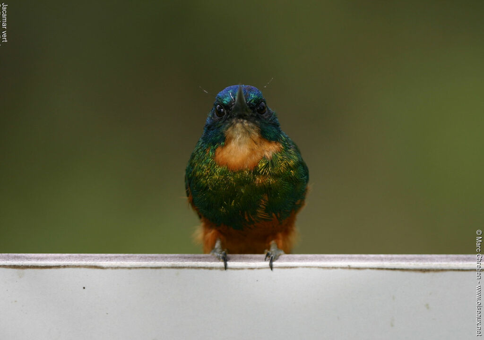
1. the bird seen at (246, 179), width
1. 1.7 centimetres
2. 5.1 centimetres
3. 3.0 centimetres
2
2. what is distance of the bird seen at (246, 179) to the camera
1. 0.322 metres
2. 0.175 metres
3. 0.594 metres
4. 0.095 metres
1
